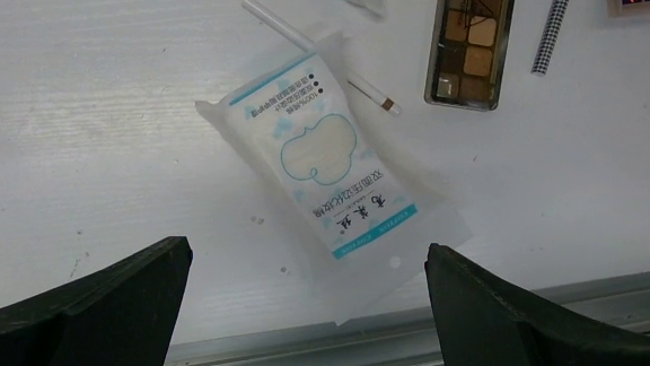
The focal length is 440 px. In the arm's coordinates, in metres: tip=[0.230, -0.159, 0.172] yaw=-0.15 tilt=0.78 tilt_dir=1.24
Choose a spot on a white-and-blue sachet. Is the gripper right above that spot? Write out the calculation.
White-and-blue sachet: at (328, 175)
Spot straight below the gripper: (273, 199)
Gap right in the picture ≈ 0.031 m
Gap up in the picture ≈ 0.019 m
Picture right, in the arm's axes = (cos(yaw), sin(yaw)) = (cos(-0.15), sin(-0.15)) = (0.989, -0.149)
Picture up, in the arm's axes = (-sin(yaw), cos(yaw)) = (0.149, 0.989)
Move = gap right × picture right + gap up × picture up = 0.031 × (0.989, -0.149) + 0.019 × (0.149, 0.989) = (0.033, 0.014) m
Target = tip + move = (0.230, -0.159) + (0.033, 0.014) = (0.263, -0.145) m
Distance to move = √(0.033² + 0.014²) = 0.036 m
Lined up (within 0.02 m)? 0.036 ≥ 0.02, so no
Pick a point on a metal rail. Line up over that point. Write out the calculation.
Metal rail: at (334, 350)
Spot straight below the gripper: (273, 199)
Gap right in the picture ≈ 0.047 m
Gap up in the picture ≈ -0.118 m
Picture right, in the arm's axes = (cos(yaw), sin(yaw)) = (cos(-0.15), sin(-0.15)) = (0.989, -0.149)
Picture up, in the arm's axes = (-sin(yaw), cos(yaw)) = (0.149, 0.989)
Move = gap right × picture right + gap up × picture up = 0.047 × (0.989, -0.149) + (-0.118) × (0.149, 0.989) = (0.029, -0.124) m
Target = tip + move = (0.230, -0.159) + (0.029, -0.124) = (0.259, -0.283) m
Distance to move = √(0.029² + (-0.124)²) = 0.127 m
Lined up already (within 0.02 m)? 0.127 ≥ 0.02, so no
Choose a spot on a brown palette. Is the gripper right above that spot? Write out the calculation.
Brown palette: at (479, 17)
Spot straight below the gripper: (273, 199)
Gap right in the picture ≈ 0.142 m
Gap up in the picture ≈ 0.127 m
Picture right, in the arm's axes = (cos(yaw), sin(yaw)) = (cos(-0.15), sin(-0.15)) = (0.989, -0.149)
Picture up, in the arm's axes = (-sin(yaw), cos(yaw)) = (0.149, 0.989)
Move = gap right × picture right + gap up × picture up = 0.142 × (0.989, -0.149) + 0.127 × (0.149, 0.989) = (0.159, 0.104) m
Target = tip + move = (0.230, -0.159) + (0.159, 0.104) = (0.389, -0.055) m
Distance to move = √(0.159² + 0.104²) = 0.190 m
Lined up (within 0.02 m)? 0.190 ≥ 0.02, so no
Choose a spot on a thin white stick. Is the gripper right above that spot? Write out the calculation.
Thin white stick: at (279, 25)
Spot straight below the gripper: (273, 199)
Gap right in the picture ≈ 0.004 m
Gap up in the picture ≈ 0.115 m
Picture right, in the arm's axes = (cos(yaw), sin(yaw)) = (cos(-0.15), sin(-0.15)) = (0.989, -0.149)
Picture up, in the arm's axes = (-sin(yaw), cos(yaw)) = (0.149, 0.989)
Move = gap right × picture right + gap up × picture up = 0.004 × (0.989, -0.149) + 0.115 × (0.149, 0.989) = (0.021, 0.113) m
Target = tip + move = (0.230, -0.159) + (0.021, 0.113) = (0.251, -0.046) m
Distance to move = √(0.021² + 0.113²) = 0.115 m
Lined up (within 0.02 m)? 0.115 ≥ 0.02, so no
